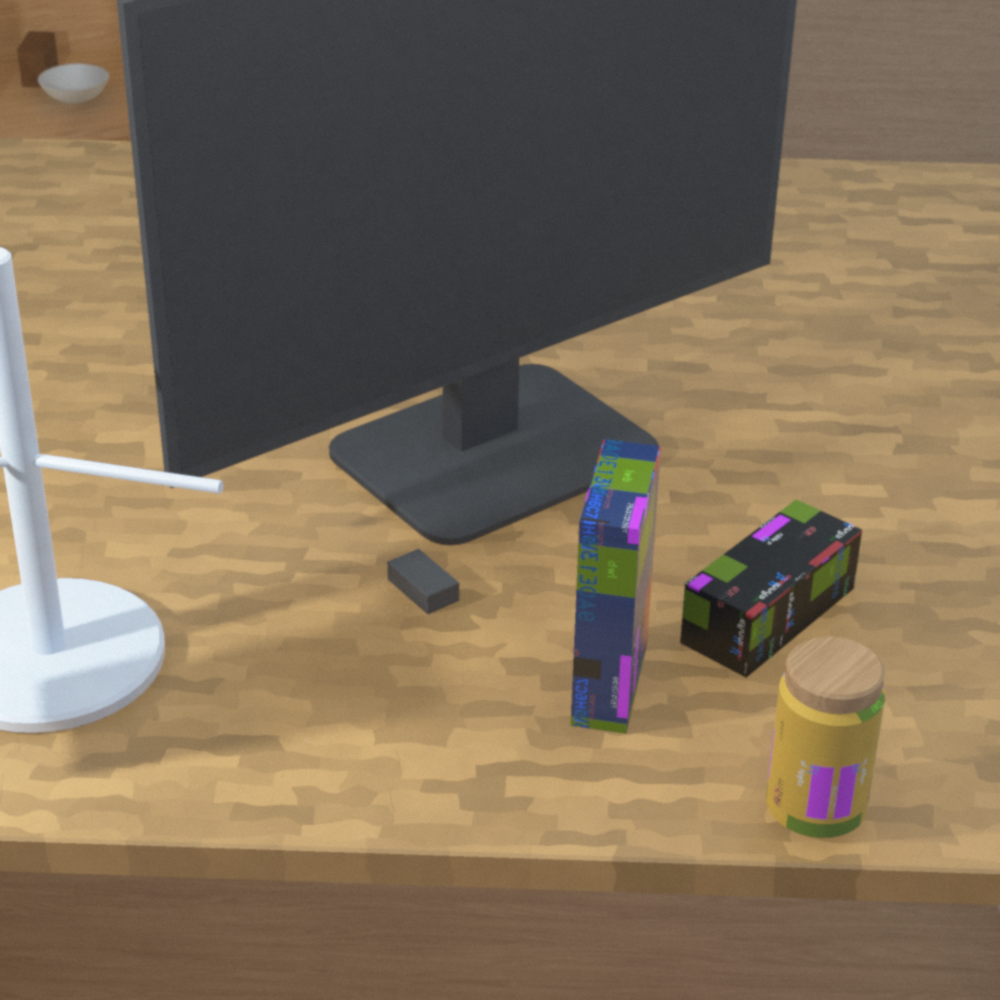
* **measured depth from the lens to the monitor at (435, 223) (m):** 1.40
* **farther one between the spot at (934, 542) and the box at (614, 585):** spot at (934, 542)
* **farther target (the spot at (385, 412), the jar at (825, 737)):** spot at (385, 412)
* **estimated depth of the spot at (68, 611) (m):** 1.37
